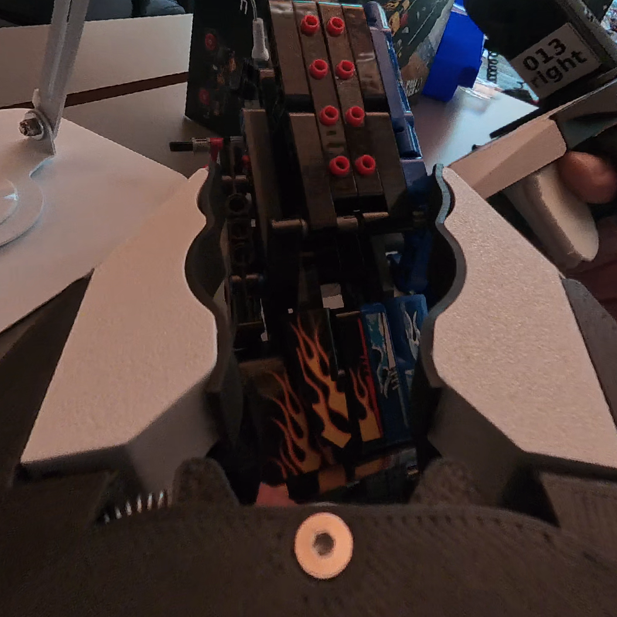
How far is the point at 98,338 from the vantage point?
3.21 inches

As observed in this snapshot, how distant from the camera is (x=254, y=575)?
54mm

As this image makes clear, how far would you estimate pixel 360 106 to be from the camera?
0.134 m

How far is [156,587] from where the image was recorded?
0.053m

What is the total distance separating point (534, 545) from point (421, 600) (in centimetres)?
1.3

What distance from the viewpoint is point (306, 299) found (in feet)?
0.454

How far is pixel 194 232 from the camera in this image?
10.2 centimetres

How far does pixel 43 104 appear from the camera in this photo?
0.276 meters

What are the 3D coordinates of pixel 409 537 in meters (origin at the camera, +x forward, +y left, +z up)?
(0.055, -0.011, -0.023)

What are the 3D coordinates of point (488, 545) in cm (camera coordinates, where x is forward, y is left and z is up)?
(5.4, -1.9, -2.3)

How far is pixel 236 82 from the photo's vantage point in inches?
12.90

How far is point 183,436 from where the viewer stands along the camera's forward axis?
0.073m

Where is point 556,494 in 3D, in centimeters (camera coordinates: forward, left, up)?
(6.2, -3.0, -2.1)
